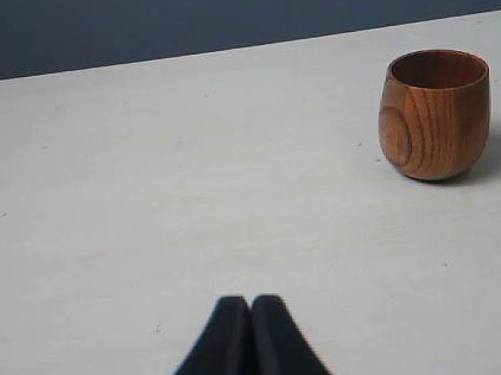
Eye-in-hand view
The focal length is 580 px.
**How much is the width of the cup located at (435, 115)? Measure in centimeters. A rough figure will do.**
Something like 8 centimeters.

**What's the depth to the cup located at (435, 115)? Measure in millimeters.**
About 413 millimeters from the camera.

